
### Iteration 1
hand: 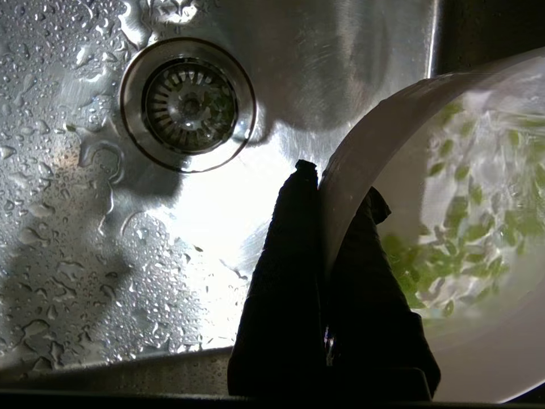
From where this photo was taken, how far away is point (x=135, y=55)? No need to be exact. Roughly 32 centimetres.
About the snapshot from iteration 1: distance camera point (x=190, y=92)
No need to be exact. 34 centimetres from the camera.
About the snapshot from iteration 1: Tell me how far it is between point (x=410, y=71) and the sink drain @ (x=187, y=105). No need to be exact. roughly 22 centimetres

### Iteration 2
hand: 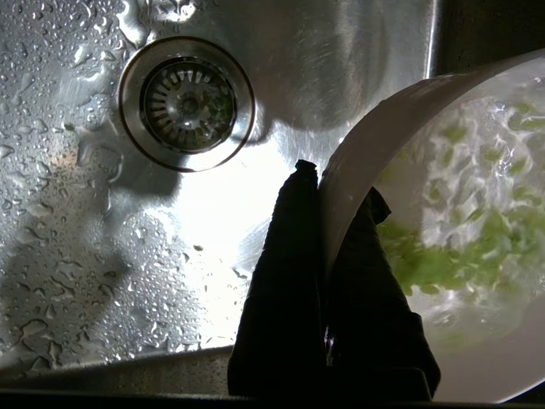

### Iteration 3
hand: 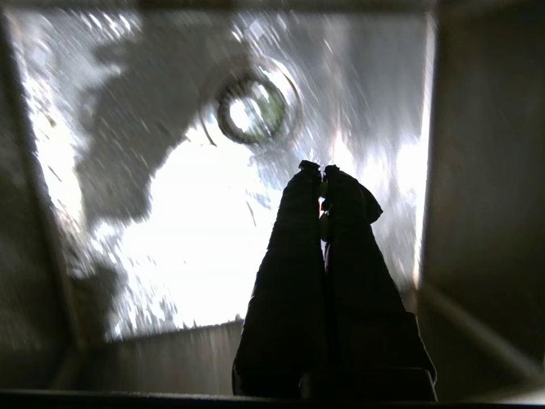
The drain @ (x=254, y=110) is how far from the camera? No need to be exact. The camera is 45 centimetres from the drain @ (x=254, y=110).
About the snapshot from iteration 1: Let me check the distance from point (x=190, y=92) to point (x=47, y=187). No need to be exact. Roughly 15 centimetres.
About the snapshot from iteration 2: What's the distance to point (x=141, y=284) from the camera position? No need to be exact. That's 39 centimetres.
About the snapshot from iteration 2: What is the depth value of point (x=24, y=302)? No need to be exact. 37 centimetres from the camera.
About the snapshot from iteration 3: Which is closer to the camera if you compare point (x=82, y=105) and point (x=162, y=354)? The closer one is point (x=82, y=105).
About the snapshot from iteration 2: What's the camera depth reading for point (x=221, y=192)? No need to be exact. It's roughly 38 centimetres from the lens.
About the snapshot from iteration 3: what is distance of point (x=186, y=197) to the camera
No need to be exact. Estimated at 45 centimetres.
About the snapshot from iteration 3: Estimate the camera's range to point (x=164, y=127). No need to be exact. Depth: 42 centimetres.
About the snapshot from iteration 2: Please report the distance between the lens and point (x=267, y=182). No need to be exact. Close to 38 centimetres.
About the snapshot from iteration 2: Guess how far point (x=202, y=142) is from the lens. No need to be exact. The depth is 36 centimetres.
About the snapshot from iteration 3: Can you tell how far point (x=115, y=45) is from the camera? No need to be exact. Around 39 centimetres.
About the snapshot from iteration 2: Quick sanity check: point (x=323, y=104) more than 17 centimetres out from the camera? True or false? True
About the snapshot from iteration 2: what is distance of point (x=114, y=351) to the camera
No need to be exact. That's 41 centimetres.
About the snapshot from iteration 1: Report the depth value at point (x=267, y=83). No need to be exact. Close to 35 centimetres.
